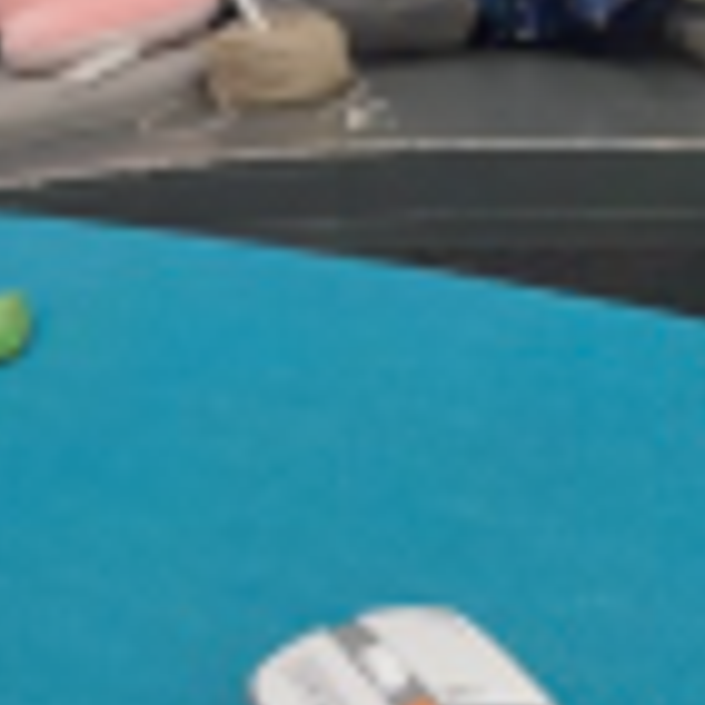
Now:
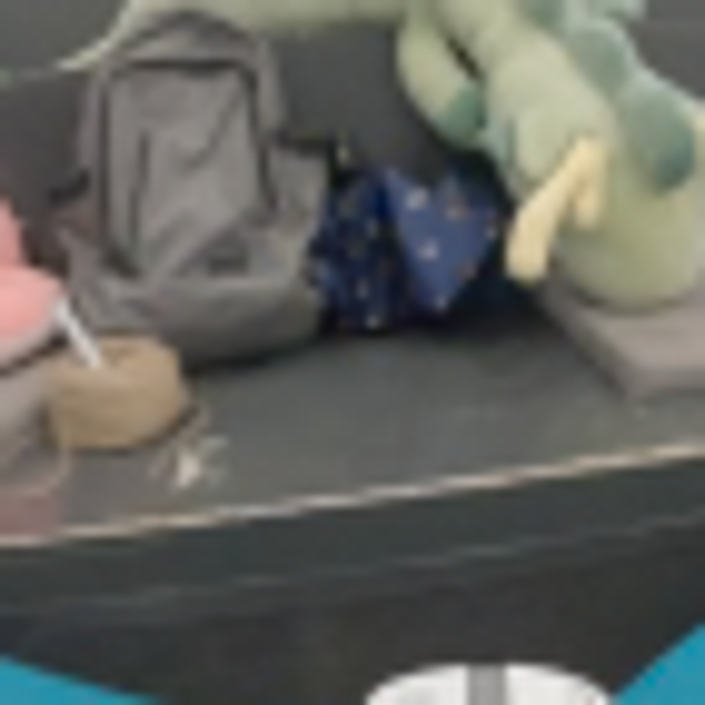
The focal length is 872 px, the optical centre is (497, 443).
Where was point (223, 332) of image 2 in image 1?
[384, 21]
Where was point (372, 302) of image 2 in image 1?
[527, 16]
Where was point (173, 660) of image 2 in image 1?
hidden
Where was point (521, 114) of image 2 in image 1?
out of view
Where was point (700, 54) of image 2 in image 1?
out of view
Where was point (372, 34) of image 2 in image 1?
out of view
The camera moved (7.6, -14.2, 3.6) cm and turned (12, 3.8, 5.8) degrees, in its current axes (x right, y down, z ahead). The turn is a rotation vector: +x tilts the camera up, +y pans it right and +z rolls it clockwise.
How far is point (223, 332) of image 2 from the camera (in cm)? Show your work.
Match in image 1: (384, 21)
Lens distortion: too large to triangulate
Depth by eye ≈ 96.5 cm
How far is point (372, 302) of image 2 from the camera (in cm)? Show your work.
Match in image 1: (527, 16)
Lens distortion: too large to triangulate
Depth by eye ≈ 107.2 cm
